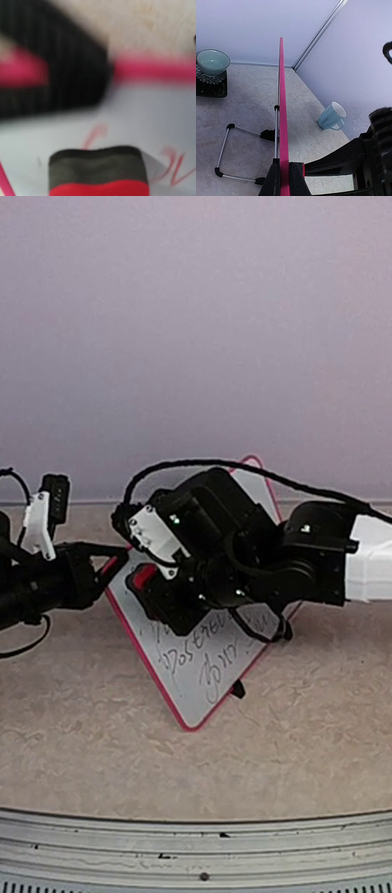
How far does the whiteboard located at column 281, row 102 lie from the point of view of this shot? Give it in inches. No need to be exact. 5
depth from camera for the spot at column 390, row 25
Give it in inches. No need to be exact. 21
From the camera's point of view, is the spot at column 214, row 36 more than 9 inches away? Yes.
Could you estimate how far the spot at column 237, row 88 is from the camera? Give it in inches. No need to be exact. 19
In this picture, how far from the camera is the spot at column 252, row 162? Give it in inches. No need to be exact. 13
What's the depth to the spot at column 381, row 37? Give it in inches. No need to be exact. 23
